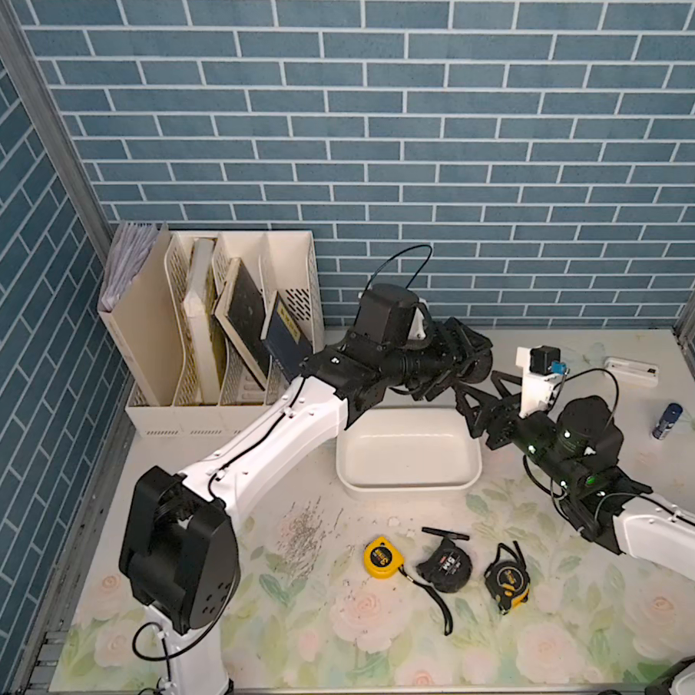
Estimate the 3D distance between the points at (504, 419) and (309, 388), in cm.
26.3
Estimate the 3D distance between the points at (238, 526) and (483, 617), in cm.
49.6
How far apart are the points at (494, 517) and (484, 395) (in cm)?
31.9
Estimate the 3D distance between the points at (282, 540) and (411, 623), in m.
0.25
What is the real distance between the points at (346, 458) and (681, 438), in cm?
63.0
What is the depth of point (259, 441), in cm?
52.9
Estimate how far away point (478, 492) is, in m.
0.99
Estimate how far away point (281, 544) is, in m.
0.93
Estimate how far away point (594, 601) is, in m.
0.87
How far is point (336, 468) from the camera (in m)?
0.94
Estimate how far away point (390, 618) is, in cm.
85.1
